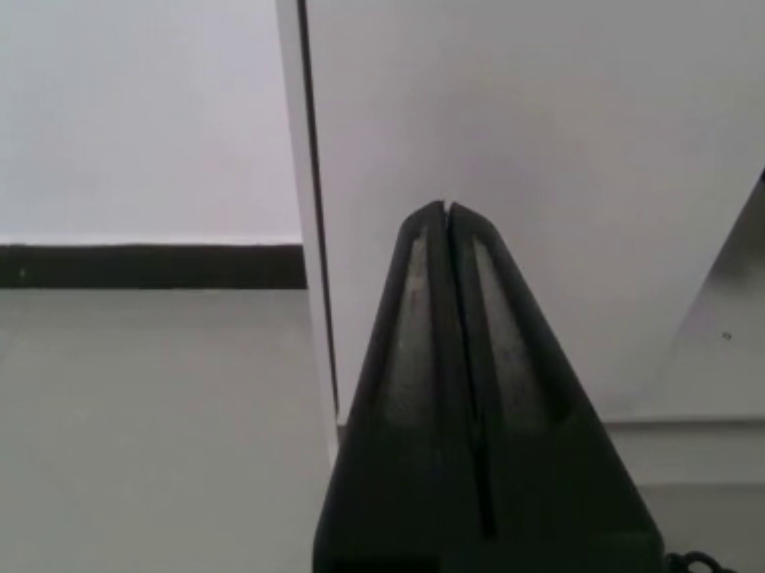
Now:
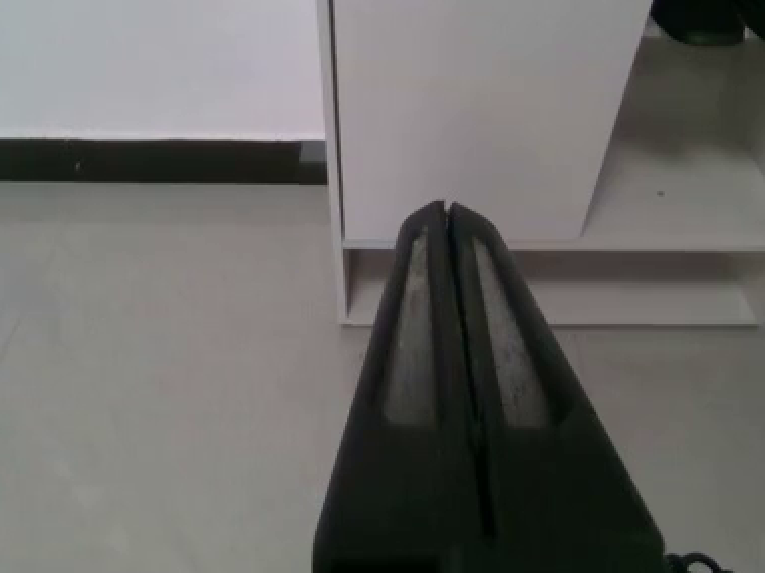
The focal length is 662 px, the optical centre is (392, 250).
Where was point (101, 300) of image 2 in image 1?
[40, 455]
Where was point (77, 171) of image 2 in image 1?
[20, 279]
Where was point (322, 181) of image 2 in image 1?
[310, 289]
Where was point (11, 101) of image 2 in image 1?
out of view
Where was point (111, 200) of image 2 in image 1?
[60, 313]
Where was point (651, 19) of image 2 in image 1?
hidden
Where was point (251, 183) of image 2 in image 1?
[227, 291]
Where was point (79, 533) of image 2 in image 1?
out of view
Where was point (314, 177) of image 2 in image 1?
[300, 285]
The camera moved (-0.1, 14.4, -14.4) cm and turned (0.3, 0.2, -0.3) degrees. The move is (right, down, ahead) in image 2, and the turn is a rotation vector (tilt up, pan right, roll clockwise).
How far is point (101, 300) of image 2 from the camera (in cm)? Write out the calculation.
In image 1: (40, 455)
Lens distortion: small
Without the rotation = (40, 455) rotated by (-0.3, -0.2, 0.3) degrees = (35, 457)
Shift in y = 457 - 300 = 157 px
Pixels from centre = 457 - 250 = 207 px
Depth = (focal length · move down - pixels from centre · move ahead) / shift = (662 · 14.4 - 207 · (-14.4)) / 157 = (9532.8 - (-2980.8)) / 157 = 12513.6 / 157 = 79.7 cm
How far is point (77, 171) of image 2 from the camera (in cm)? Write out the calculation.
In image 1: (20, 279)
Lens distortion: small
Without the rotation = (20, 279) rotated by (-0.3, -0.2, 0.3) degrees = (17, 281)
Shift in y = 281 - 171 = 110 px
Pixels from centre = 281 - 250 = 31 px
Depth = (focal length · move down - pixels from centre · move ahead) / shift = (662 · 14.4 - 31 · (-14.4)) / 110 = (9532.8 - (-446.4)) / 110 = 9979.2 / 110 = 90.7 cm
